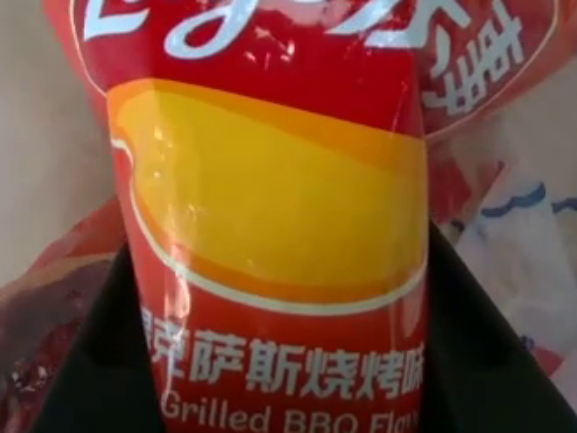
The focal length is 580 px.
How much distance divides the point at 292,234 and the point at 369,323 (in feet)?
0.047

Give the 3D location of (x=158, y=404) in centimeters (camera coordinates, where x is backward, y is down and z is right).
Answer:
(-7.2, 2.4, -1.7)

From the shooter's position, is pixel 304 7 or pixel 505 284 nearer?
pixel 304 7

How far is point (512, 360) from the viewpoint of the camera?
80 mm

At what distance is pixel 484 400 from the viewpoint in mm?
75

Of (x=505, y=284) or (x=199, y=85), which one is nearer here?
(x=199, y=85)

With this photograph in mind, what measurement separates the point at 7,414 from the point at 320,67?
0.256 ft

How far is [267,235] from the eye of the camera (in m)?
0.065

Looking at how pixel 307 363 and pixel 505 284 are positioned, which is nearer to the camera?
pixel 307 363

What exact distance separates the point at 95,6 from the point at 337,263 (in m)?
0.044

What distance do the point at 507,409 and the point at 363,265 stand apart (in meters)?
0.027

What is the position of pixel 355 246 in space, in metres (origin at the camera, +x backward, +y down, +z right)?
(-0.066, 0.003, 0.008)

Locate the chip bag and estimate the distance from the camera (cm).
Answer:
(274,181), 6.5 cm

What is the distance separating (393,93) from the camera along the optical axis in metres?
0.065

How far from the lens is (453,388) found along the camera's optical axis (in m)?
0.076

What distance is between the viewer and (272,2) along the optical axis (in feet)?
0.208

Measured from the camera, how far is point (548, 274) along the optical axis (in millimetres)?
158

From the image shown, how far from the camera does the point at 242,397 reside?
0.068 metres
